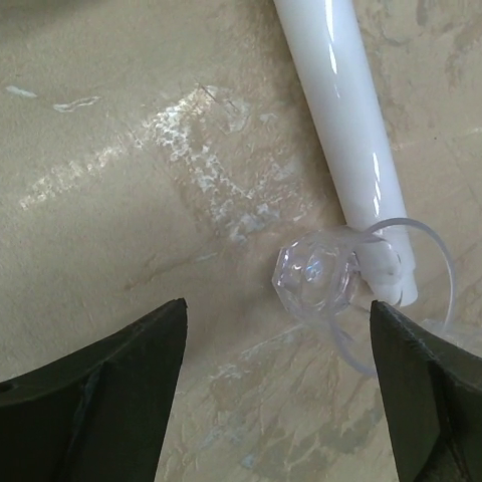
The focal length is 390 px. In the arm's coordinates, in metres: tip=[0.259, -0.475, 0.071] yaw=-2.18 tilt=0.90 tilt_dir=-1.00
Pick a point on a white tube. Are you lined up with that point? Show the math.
White tube: at (319, 27)
Going straight down, the gripper lands at: (233, 289)
Offset right in the image: about 0.030 m
Offset up in the image: about 0.122 m
Image right, in the arm's axes = (cos(yaw), sin(yaw)) = (cos(-2.18), sin(-2.18)) = (-0.572, -0.820)
Image up, in the arm's axes = (-sin(yaw), cos(yaw)) = (0.820, -0.572)
Move = offset right * image right + offset up * image up = 0.030 * (-0.572, -0.820) + 0.122 * (0.820, -0.572) = (0.083, -0.094) m
Goal = tip + move = (0.259, -0.475) + (0.083, -0.094) = (0.342, -0.569) m
Length of the move = sqrt(0.083^2 + (-0.094)^2) = 0.125 m
Lined up (within 0.02 m)? 0.125 >= 0.02, so no
